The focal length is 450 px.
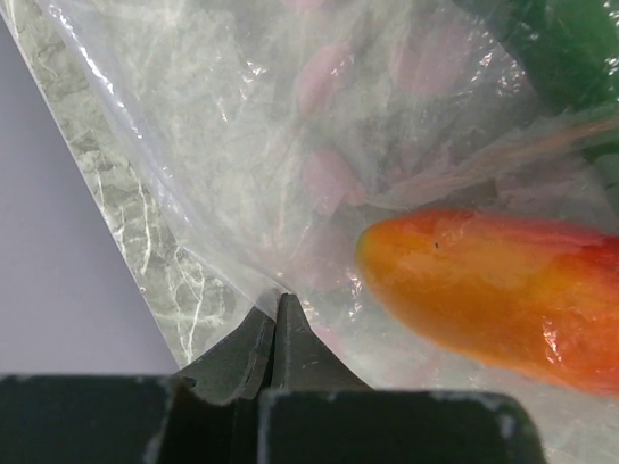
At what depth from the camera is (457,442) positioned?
3.1 centimetres

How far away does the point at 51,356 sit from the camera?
231 millimetres

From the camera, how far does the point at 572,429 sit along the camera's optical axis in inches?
8.13

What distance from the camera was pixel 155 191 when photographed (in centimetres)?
21.0

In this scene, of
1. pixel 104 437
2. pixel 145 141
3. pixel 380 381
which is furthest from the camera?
pixel 380 381

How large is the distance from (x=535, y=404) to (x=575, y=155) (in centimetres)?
11.9

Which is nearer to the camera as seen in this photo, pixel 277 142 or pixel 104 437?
pixel 104 437

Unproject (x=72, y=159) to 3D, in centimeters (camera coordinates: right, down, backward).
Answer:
(-11.7, -3.6, -21.7)

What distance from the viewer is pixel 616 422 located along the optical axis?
197 mm

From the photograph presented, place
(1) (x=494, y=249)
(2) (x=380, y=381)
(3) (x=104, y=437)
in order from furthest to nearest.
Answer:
(2) (x=380, y=381) > (1) (x=494, y=249) > (3) (x=104, y=437)

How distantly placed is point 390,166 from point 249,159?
0.192 feet

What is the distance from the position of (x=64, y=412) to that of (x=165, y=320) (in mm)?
233

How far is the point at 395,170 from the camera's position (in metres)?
0.172

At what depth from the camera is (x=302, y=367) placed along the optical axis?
0.274ft

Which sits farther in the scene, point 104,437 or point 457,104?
point 457,104

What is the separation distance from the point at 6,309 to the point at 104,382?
224 mm

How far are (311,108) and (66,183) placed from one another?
5.48 inches

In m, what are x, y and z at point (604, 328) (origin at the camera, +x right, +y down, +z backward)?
(0.075, 0.025, -0.113)

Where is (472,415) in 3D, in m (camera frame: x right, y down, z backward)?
(0.012, 0.013, -0.032)

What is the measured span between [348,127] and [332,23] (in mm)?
36

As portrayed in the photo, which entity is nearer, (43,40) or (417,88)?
(417,88)

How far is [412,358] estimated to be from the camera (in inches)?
8.53

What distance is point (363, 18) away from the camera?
0.151 m
